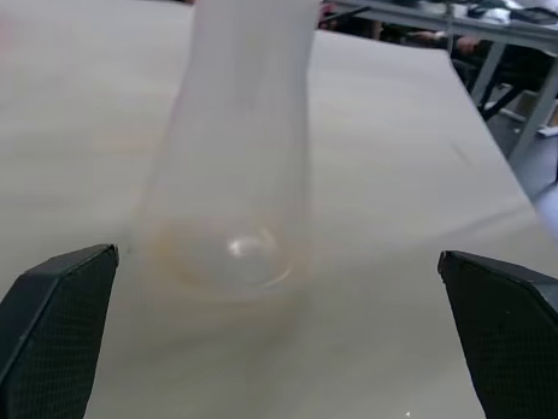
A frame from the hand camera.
depth to the spot at pixel [43, 377] - 6 cm
true distance the spot at pixel [43, 377] to the spot at pixel [477, 330] - 7 cm
farther from camera (the spot at pixel [69, 323] vs the spot at pixel [177, 258]) - the spot at pixel [177, 258]
d(the spot at pixel [99, 306], the spot at pixel [527, 335]) - 7 cm
